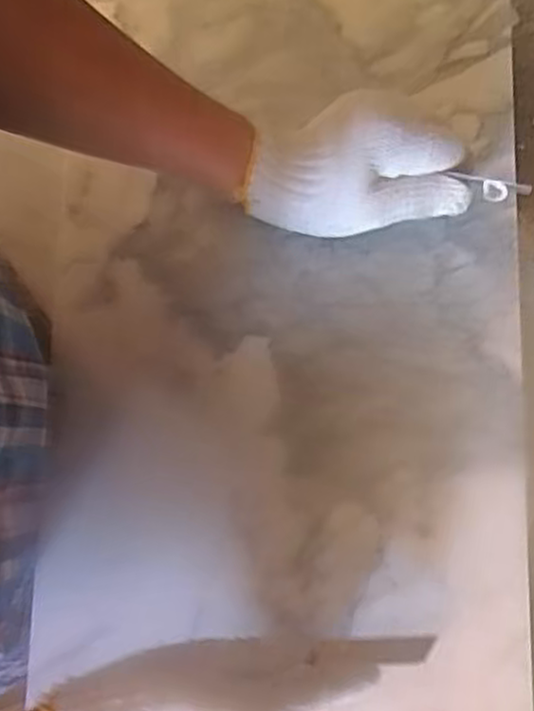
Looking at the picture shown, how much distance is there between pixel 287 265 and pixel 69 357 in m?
0.158

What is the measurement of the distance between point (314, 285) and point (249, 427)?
0.332 ft

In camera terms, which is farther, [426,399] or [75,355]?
[75,355]

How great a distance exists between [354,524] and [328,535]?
0.017m

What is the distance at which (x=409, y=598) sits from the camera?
414mm

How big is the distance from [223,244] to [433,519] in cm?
22.3

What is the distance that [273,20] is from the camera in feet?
1.743

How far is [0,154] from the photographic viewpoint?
553 mm

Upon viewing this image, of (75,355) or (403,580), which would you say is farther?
(75,355)

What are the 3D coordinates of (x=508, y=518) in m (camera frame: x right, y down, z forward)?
(0.142, 0.097, 0.414)

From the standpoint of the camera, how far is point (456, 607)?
407mm

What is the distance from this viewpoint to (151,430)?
467 millimetres

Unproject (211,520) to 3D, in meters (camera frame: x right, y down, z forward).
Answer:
(-0.034, 0.105, 0.442)

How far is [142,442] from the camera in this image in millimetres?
466

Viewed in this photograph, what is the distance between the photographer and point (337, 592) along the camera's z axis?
0.421 m

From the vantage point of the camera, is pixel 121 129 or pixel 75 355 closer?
pixel 121 129

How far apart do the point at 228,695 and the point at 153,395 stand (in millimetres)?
201

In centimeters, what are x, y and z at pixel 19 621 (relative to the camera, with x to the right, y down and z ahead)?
(-17.9, 19.4, 50.6)

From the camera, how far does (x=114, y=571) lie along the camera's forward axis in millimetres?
438

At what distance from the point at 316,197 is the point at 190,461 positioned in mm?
177

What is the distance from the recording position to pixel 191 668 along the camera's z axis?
1.147 feet
